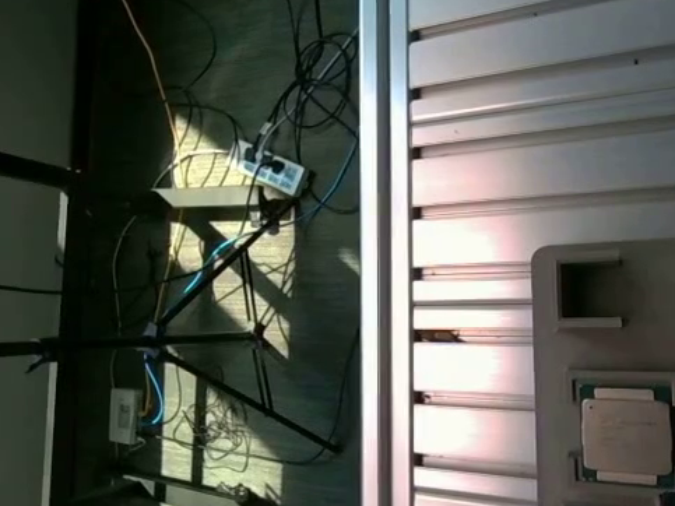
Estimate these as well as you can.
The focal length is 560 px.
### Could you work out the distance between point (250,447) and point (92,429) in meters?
about 0.47 meters

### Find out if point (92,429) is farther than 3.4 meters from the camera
no

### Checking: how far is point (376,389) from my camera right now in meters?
about 0.35 meters

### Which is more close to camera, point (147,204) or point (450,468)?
point (450,468)

